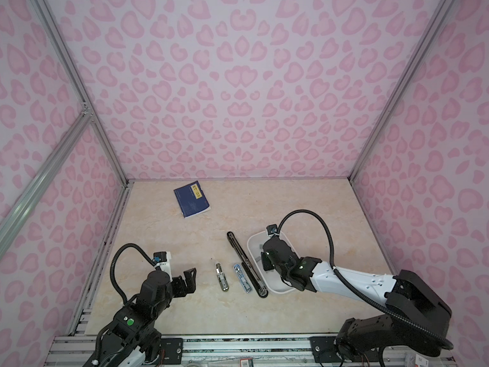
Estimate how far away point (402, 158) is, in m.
0.94
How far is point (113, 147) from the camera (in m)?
1.11
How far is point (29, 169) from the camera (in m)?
0.70
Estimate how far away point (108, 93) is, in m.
0.93
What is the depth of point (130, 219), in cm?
108.2
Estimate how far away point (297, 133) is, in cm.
106.8
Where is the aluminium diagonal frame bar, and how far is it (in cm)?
(24, 204), 63.1 cm
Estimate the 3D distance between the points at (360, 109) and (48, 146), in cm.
116.1
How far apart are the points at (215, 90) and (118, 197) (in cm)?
72.2
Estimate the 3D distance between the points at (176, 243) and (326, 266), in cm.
61.7
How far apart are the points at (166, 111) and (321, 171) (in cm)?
81.1
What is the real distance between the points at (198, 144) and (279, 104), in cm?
39.6
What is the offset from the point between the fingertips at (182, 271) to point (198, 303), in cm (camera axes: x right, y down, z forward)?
4.9, 12.6, 3.6
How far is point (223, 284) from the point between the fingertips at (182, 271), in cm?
16.7
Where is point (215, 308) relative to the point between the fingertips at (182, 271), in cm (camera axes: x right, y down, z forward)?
10.9, 13.8, 2.8
